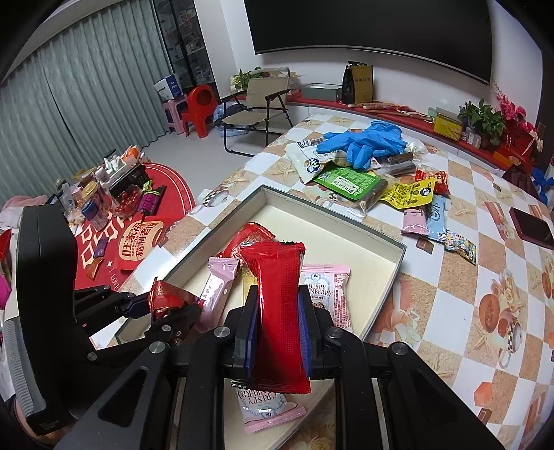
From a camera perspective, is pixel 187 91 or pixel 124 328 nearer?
pixel 124 328

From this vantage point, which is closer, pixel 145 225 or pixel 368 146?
pixel 368 146

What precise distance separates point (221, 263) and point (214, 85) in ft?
7.59

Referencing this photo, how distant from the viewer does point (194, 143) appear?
1855 mm

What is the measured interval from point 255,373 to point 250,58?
2.35 metres

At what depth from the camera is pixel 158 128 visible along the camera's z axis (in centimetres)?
224.1

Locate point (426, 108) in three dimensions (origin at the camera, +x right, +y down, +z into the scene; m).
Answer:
(1.002, -0.883, 1.010)

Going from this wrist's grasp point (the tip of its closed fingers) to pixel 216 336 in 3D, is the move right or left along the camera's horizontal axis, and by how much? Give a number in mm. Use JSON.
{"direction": "left", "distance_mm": 26}

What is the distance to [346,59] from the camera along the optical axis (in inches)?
43.47

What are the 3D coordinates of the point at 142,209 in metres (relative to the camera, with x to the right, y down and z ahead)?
(-0.385, -0.075, 0.504)

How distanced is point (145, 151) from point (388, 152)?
2.74 m

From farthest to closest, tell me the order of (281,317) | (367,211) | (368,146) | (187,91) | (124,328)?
(187,91), (368,146), (367,211), (124,328), (281,317)

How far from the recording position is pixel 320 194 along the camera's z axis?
1.033 feet

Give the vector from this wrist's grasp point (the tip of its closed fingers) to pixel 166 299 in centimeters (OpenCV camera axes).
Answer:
(-8.9, 1.2, 1.5)

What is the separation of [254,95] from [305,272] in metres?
1.66

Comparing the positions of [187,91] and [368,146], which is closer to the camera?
[368,146]

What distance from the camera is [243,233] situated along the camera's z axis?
0.25 meters

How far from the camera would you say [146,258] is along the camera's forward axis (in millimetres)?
276

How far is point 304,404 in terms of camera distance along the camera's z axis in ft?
0.48

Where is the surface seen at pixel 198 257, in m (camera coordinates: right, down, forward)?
(-0.100, 0.026, 0.249)

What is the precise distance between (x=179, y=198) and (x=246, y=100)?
1430 millimetres

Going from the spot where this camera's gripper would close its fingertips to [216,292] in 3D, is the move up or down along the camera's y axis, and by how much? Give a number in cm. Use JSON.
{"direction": "down", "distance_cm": 2.2}

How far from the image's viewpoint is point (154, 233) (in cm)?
43.0

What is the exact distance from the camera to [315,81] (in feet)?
4.58

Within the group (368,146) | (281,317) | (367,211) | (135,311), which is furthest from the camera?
(368,146)

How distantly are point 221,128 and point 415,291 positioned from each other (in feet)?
6.37

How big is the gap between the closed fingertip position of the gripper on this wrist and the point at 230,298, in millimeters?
114
